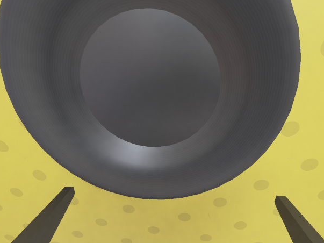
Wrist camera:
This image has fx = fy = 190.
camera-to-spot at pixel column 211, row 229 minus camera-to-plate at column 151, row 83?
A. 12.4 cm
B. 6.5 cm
B. 6.5 cm
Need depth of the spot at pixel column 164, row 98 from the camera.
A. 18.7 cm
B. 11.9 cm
B. 11.9 cm
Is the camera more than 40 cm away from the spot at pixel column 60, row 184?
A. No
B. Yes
A. No
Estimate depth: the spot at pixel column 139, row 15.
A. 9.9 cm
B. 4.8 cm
A. 9.9 cm
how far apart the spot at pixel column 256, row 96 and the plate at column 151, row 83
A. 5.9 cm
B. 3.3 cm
A. 5.9 cm
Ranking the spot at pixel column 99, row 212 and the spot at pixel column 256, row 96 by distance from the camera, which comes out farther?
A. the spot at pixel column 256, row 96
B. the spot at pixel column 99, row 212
B. the spot at pixel column 99, row 212
